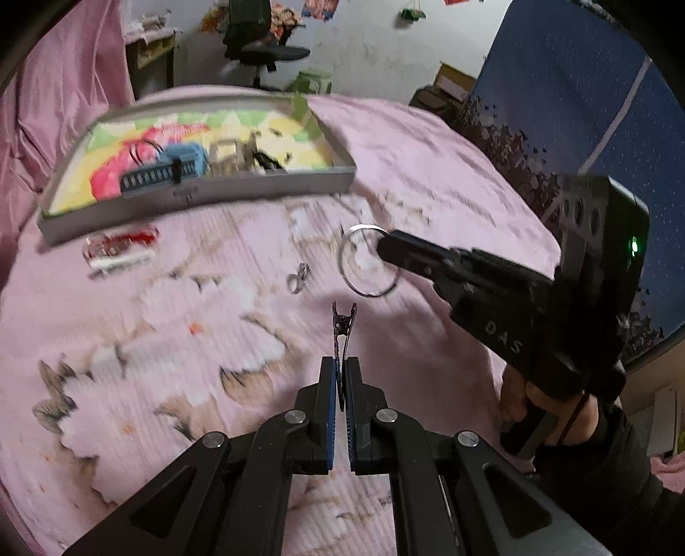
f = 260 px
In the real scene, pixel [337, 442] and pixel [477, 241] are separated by 12 inches, point to point.
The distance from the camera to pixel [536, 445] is 5 inches.
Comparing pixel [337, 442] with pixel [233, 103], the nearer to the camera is pixel [337, 442].
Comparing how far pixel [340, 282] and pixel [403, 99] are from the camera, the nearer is pixel [340, 282].
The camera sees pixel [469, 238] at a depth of 12 inches.
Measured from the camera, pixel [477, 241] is 12 inches away.
